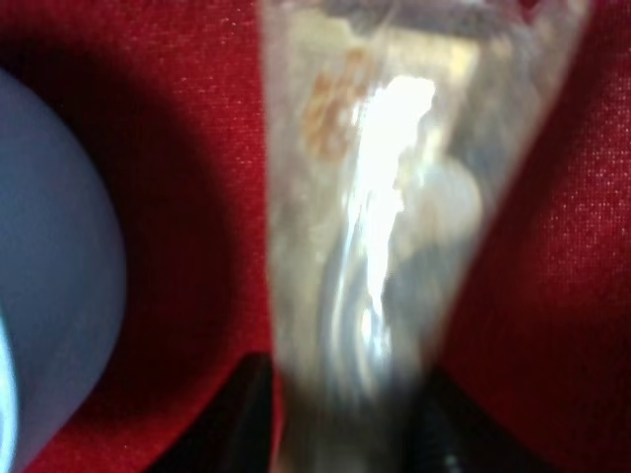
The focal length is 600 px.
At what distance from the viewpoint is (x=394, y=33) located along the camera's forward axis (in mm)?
101

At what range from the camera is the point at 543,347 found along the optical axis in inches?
5.08

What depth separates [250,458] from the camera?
8.2 cm

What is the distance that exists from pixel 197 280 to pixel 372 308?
4.4cm

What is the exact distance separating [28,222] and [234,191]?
45 mm

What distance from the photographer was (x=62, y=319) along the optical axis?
100 millimetres

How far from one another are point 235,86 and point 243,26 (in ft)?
0.04

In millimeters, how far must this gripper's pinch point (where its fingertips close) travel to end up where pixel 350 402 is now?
14

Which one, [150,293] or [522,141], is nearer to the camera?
[522,141]

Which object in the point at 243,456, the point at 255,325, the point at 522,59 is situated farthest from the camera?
the point at 255,325

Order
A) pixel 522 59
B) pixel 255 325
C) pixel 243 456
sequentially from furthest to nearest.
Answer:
pixel 255 325 → pixel 522 59 → pixel 243 456

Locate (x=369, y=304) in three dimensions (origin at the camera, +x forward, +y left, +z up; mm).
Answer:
(112, -9, -12)

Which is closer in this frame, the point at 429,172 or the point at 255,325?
the point at 429,172

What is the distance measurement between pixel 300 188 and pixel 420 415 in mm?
46

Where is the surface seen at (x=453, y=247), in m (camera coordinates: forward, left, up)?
(0.116, -0.026, -0.002)

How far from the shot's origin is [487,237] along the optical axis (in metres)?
0.12

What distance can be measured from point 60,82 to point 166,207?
0.03 m

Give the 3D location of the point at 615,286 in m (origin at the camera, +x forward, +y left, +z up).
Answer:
(0.123, -0.060, -0.010)

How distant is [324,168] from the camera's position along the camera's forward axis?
11.0cm

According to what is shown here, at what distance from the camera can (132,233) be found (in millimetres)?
134

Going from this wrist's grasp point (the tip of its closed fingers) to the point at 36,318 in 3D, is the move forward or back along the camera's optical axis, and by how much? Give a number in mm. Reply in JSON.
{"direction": "back", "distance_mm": 32}

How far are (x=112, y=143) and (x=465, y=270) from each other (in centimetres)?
7.9

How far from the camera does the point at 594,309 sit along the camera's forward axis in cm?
12.5

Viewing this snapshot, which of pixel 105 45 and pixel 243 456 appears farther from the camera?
pixel 105 45

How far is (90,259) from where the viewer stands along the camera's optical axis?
0.353 feet

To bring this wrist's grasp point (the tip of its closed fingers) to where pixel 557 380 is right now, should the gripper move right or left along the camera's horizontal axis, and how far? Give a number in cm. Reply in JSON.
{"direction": "right", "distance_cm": 4.8}

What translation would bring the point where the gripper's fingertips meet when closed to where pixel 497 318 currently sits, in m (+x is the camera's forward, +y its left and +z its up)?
(0.004, -0.034, 0.013)
